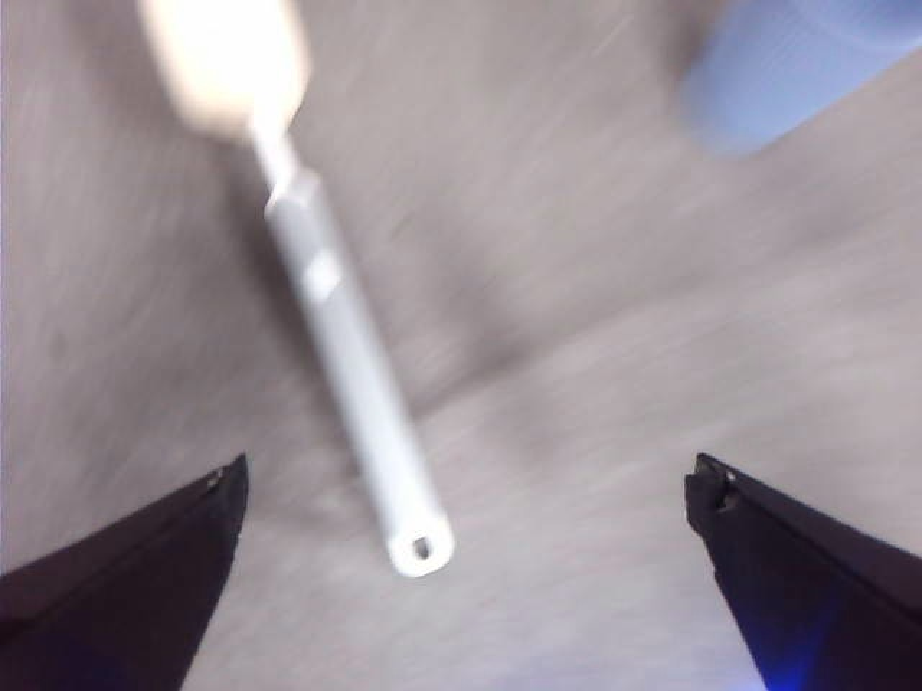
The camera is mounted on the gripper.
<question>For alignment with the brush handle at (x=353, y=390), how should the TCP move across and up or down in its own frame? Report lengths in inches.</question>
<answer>Left 2.0 inches, down 1.6 inches</answer>
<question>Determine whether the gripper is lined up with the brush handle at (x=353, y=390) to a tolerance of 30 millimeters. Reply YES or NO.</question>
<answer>NO</answer>
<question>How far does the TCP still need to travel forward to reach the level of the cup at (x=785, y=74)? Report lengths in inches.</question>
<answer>7.6 inches</answer>
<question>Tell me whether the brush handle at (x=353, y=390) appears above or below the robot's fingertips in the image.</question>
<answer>Above</answer>
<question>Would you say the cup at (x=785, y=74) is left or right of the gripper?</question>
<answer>Right</answer>
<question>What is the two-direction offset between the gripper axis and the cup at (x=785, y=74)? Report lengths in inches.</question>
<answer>Right 5.1 inches, up 3.2 inches</answer>
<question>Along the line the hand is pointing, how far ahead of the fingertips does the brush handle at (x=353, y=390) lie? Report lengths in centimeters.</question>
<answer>14.1 centimeters</answer>
